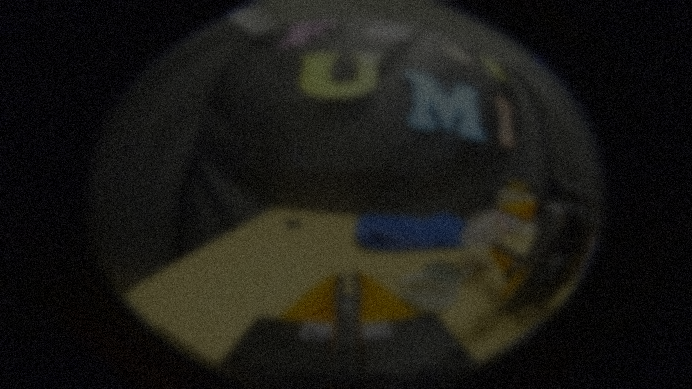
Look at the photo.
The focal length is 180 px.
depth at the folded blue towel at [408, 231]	16.9 inches
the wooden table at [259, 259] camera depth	12.1 inches
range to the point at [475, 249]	14.4 inches
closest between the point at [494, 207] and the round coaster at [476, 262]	The round coaster at [476, 262]
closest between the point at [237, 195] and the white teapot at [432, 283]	The white teapot at [432, 283]
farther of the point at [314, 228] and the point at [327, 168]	The point at [327, 168]
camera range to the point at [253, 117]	21.1 inches
